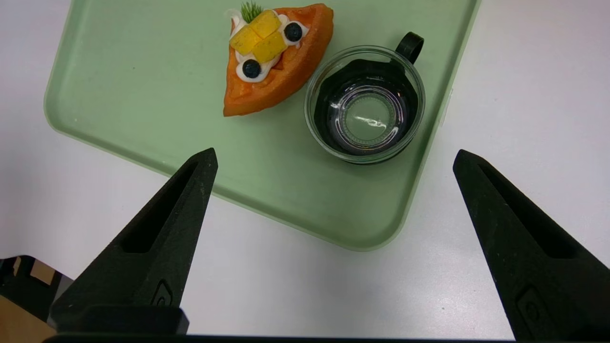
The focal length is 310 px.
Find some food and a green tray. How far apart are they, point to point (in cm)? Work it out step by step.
Food: at (278, 42), depth ≈ 21.7 cm
Green tray: at (134, 95), depth ≈ 30.8 cm
Gap across the image ≈ 15.4 cm
Depth gap = 30.8 − 21.7 = 9.1 cm
Straight-line distance = √(gap across the image² + depth gap²) = √(15.4² + 9.1²) = 17.9 cm
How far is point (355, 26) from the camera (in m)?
0.25
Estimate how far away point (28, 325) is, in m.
0.47
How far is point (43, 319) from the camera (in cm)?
46.4
